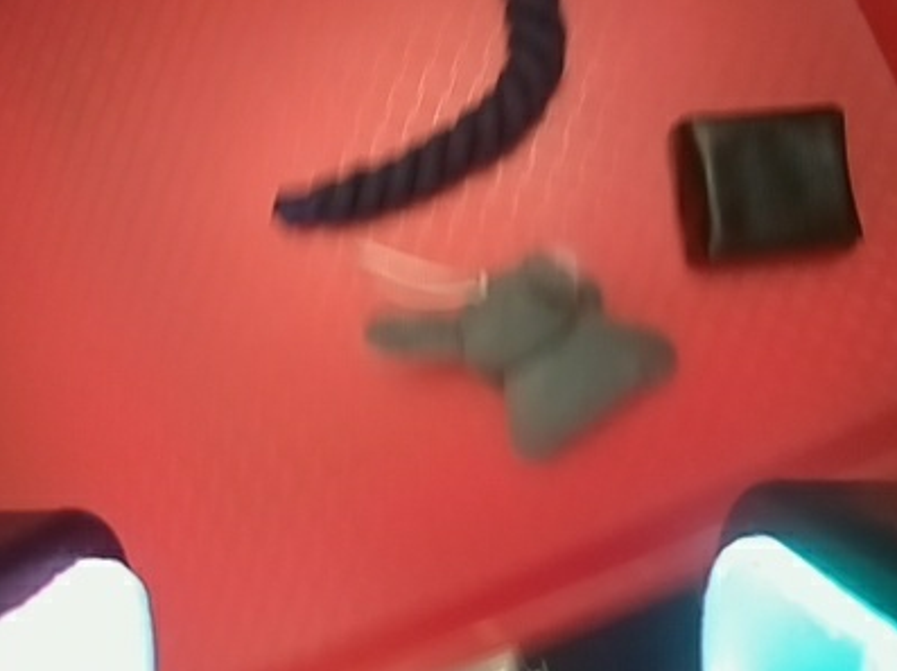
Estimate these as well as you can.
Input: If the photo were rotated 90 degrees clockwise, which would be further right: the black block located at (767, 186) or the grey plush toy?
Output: the black block
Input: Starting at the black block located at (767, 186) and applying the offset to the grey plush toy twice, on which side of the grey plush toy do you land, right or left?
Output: left
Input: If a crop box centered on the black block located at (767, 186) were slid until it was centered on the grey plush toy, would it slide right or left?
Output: left
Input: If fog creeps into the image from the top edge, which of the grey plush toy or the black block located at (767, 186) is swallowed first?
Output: the black block
